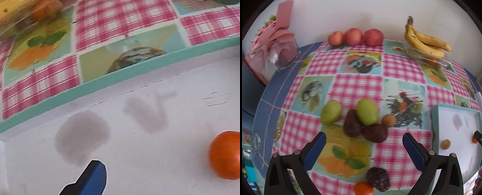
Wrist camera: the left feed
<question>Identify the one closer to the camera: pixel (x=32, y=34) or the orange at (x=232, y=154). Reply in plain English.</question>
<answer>The orange at (x=232, y=154), it seems.</answer>
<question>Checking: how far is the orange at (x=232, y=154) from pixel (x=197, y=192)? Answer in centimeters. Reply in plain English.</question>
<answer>It's about 4.4 cm.</answer>
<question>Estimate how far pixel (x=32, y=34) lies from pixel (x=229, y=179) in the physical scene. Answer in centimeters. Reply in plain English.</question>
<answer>The distance is about 30.8 cm.</answer>
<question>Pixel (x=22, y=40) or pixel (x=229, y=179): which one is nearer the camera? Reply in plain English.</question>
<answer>It's pixel (x=229, y=179).</answer>
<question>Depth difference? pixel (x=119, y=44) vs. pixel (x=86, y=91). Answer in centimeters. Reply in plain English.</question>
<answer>That's about 3.3 cm.</answer>
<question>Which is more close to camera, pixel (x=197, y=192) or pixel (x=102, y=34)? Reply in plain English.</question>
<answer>Pixel (x=197, y=192) is nearer the lens.</answer>
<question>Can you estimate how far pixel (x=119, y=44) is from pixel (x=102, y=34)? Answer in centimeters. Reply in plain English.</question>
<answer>Roughly 2.9 cm.</answer>
